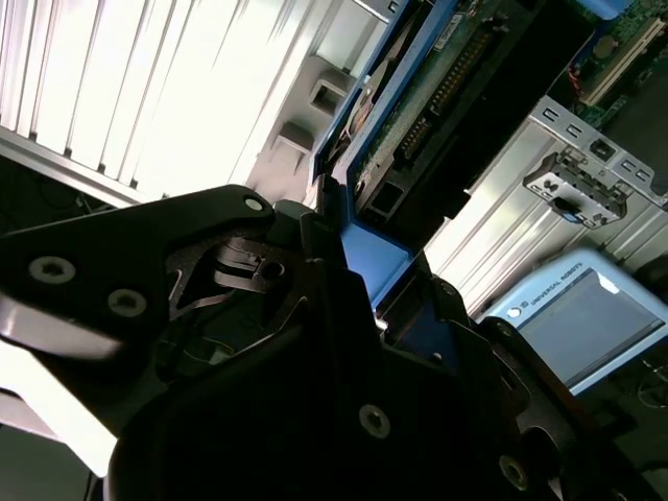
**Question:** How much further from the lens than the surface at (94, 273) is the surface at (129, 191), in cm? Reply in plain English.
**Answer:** Along the optical axis, the surface at (129, 191) lies beyond the surface at (94, 273) by 43.3 cm.

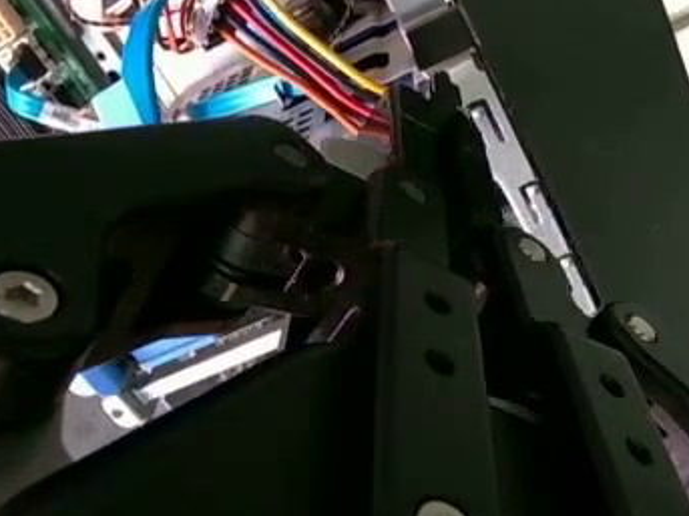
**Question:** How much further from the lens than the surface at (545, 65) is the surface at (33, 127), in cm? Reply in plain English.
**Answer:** Along the optical axis, the surface at (33, 127) lies beyond the surface at (545, 65) by 17.5 cm.

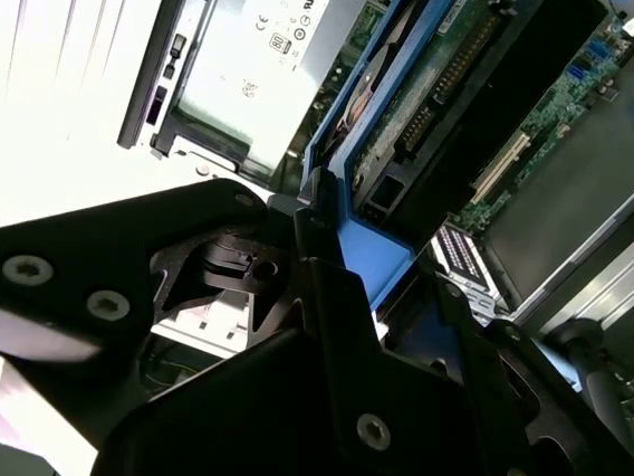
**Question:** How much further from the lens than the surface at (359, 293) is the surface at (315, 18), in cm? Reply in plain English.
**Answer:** Along the optical axis, the surface at (315, 18) lies beyond the surface at (359, 293) by 16.7 cm.

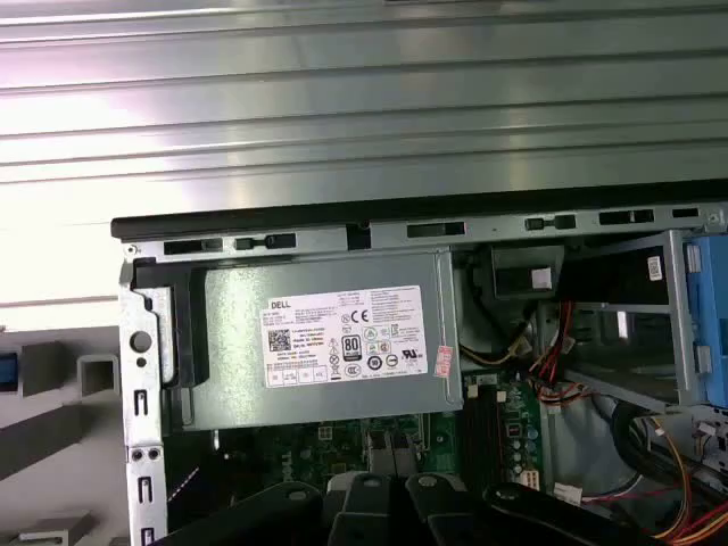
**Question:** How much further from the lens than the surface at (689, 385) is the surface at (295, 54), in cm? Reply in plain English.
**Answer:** Along the optical axis, the surface at (295, 54) lies beyond the surface at (689, 385) by 17.2 cm.

